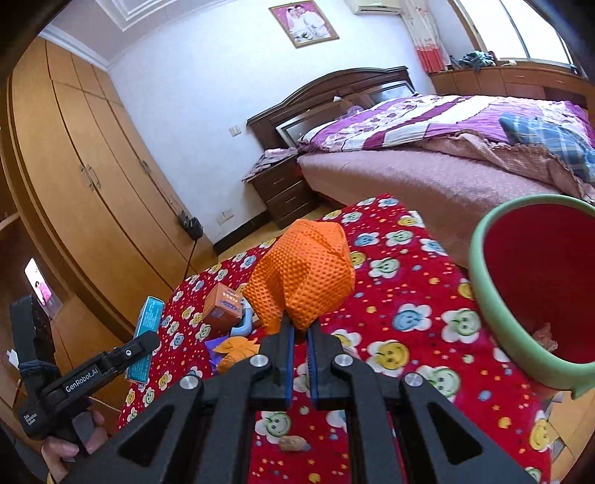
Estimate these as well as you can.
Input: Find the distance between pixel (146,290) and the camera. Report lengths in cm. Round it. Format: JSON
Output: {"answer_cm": 80}
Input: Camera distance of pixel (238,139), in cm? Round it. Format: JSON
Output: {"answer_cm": 185}
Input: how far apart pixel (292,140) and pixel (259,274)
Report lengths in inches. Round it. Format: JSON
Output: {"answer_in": 80}
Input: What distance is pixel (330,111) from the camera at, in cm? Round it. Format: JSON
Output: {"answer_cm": 185}
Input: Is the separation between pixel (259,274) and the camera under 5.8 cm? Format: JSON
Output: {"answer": false}
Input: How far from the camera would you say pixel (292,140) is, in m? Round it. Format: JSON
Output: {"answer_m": 1.85}
